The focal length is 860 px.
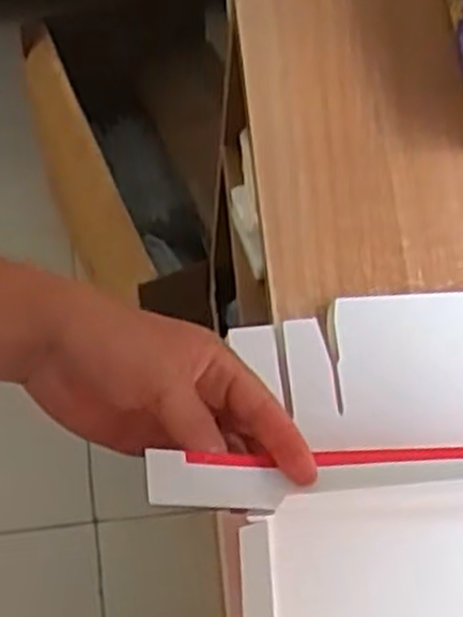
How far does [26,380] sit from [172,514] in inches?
34.29

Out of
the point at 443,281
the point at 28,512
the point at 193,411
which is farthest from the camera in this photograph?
the point at 28,512

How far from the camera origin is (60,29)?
1170 millimetres

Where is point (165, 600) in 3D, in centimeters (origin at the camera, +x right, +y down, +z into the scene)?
(-9.5, 41.8, 119.5)

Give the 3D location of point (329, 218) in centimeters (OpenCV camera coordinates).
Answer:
(6.0, -5.3, 52.1)

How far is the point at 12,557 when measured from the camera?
1.215m

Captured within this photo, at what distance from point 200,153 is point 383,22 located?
2.195 feet

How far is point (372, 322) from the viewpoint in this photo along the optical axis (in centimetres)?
49.1

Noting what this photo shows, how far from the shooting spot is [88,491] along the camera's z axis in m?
1.226

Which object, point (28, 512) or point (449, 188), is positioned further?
point (28, 512)

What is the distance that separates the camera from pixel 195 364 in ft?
1.285

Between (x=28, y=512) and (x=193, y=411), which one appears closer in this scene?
(x=193, y=411)

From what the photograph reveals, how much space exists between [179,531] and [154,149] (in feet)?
1.823

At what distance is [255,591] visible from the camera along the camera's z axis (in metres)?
0.372

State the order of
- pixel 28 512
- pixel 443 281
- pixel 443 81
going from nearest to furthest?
1. pixel 443 281
2. pixel 443 81
3. pixel 28 512

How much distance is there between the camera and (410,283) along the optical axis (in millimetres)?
515

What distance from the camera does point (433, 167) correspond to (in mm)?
548

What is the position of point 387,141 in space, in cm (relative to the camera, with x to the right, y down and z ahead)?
(10.0, -10.5, 55.5)

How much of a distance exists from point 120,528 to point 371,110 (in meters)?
0.832

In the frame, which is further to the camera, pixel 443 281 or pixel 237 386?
pixel 443 281

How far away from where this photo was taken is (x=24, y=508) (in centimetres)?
122.3

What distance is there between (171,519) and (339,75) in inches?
31.71

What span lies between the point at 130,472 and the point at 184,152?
0.465 meters
